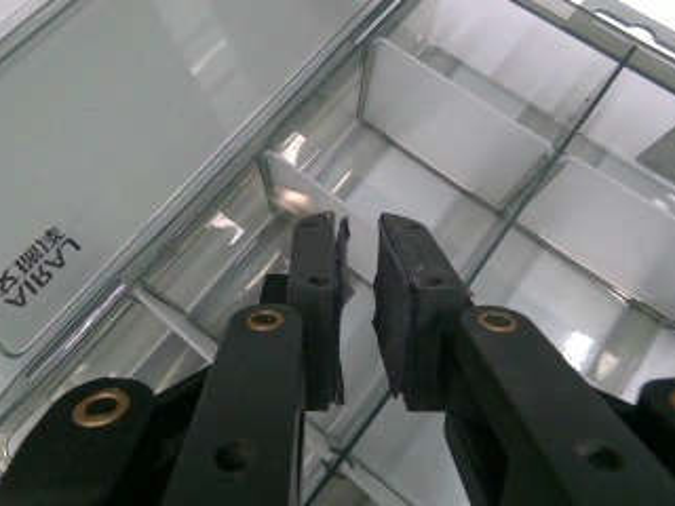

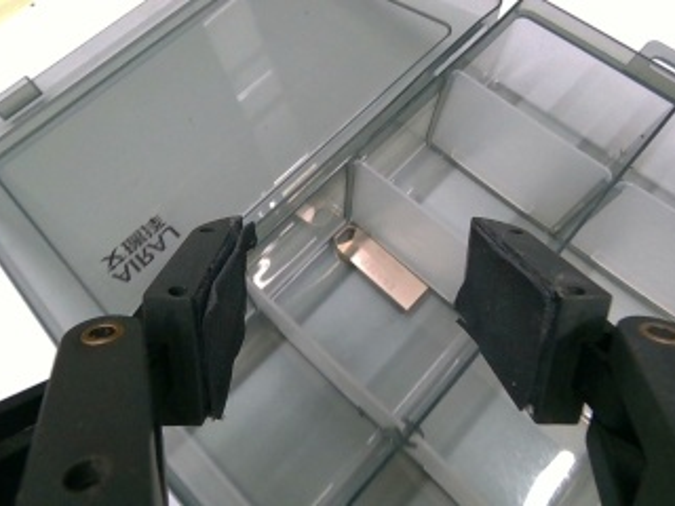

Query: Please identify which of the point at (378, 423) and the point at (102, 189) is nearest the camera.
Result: point at (378, 423)
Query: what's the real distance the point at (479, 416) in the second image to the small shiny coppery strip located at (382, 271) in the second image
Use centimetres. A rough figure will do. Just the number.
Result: 6
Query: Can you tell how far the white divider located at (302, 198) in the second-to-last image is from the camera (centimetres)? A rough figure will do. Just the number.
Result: 13
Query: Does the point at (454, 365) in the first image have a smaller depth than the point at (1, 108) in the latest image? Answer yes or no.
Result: yes
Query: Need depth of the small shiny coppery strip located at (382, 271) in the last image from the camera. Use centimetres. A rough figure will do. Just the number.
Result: 17
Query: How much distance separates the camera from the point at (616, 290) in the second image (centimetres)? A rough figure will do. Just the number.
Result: 17
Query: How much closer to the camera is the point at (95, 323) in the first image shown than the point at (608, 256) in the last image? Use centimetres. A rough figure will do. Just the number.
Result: 5
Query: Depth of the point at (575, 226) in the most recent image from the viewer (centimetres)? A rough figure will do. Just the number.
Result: 16
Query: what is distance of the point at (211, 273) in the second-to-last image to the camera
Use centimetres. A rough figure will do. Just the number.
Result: 15
